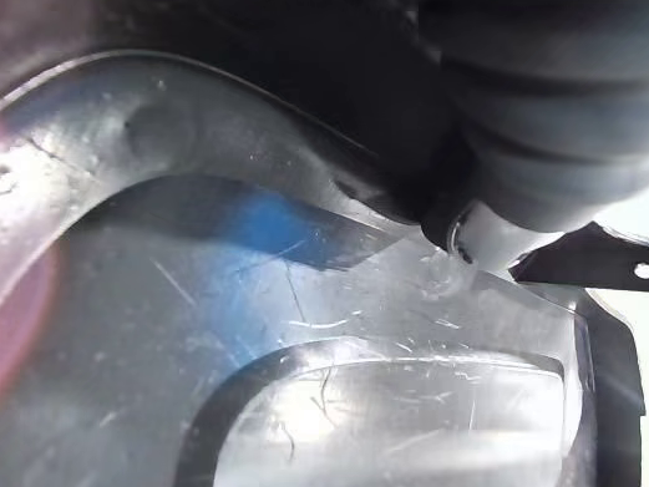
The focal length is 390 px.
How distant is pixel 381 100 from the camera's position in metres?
0.117

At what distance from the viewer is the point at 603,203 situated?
0.324 ft

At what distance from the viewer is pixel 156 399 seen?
10.0cm

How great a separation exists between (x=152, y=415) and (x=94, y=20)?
0.316ft

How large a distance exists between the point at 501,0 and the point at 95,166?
90mm

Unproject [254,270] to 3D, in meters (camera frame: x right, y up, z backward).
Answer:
(-0.020, -0.008, -0.114)

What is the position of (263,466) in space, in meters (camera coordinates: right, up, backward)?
(-0.022, -0.081, -0.142)

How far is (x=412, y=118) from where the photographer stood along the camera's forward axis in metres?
0.120

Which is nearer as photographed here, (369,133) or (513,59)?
(513,59)

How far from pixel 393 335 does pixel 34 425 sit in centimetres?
9.8

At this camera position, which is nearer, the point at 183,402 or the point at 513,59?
the point at 513,59

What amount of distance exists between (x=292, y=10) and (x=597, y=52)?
0.070m

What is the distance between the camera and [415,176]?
127 mm

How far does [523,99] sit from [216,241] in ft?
0.271

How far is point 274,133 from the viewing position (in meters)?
0.116

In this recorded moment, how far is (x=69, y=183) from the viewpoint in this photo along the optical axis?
3.48 inches

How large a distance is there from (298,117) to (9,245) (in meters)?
0.077

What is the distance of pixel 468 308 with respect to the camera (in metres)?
0.161

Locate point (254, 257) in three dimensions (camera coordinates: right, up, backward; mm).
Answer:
(-20, -4, -114)

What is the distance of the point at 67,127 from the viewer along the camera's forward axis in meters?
0.088
